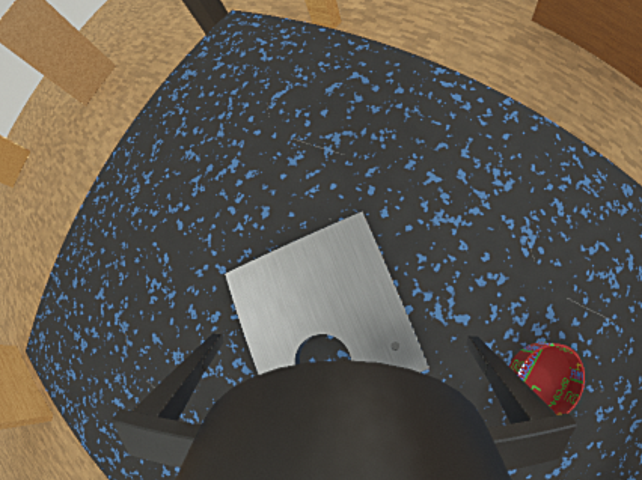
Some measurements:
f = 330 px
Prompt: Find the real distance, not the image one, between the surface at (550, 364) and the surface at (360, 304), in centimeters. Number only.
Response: 18.1

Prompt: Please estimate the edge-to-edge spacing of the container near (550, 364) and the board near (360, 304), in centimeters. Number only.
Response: 7.2

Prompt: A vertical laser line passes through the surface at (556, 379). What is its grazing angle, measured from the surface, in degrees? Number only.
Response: 90

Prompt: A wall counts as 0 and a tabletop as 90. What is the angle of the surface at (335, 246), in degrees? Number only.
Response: 90

